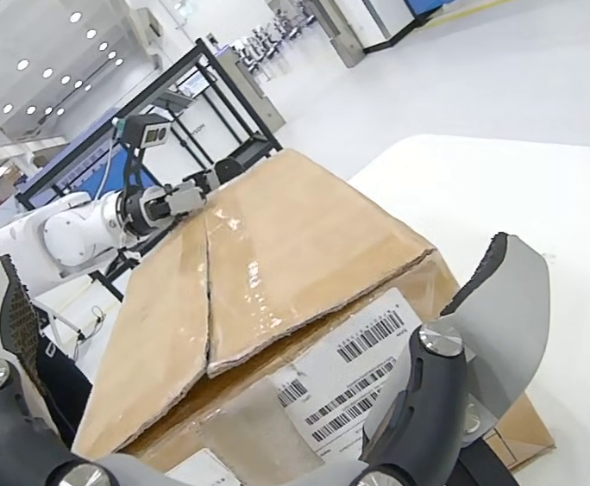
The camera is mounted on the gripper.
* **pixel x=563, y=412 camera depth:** 27.2 cm
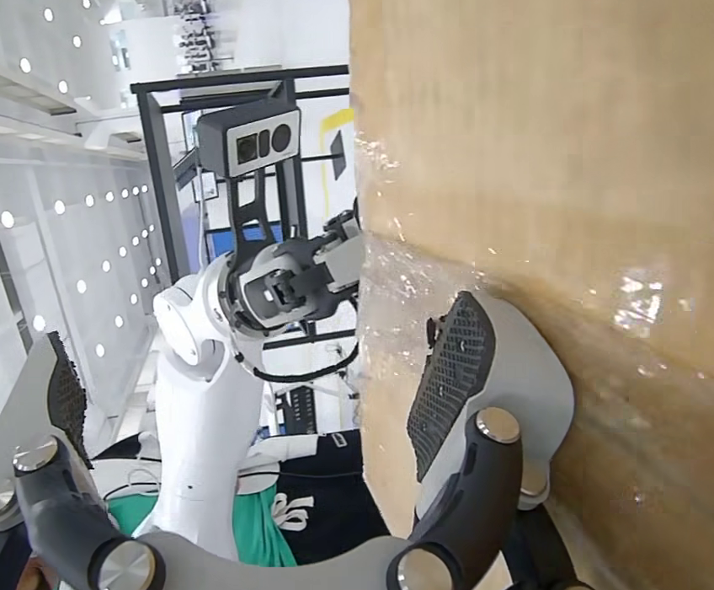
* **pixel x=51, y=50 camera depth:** 421.7 cm
